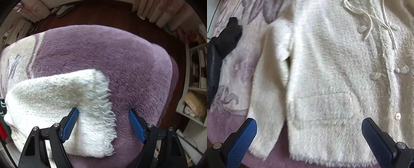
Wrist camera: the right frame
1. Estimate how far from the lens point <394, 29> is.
Depth: 25.2 centimeters.
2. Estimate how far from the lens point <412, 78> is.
Depth: 21.4 centimeters.
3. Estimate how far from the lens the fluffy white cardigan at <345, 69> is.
Depth: 27.2 centimeters.
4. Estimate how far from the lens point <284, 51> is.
Depth: 32.5 centimeters.
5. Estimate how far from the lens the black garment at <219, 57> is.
Depth: 48.3 centimeters.
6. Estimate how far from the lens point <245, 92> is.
Depth: 40.2 centimeters.
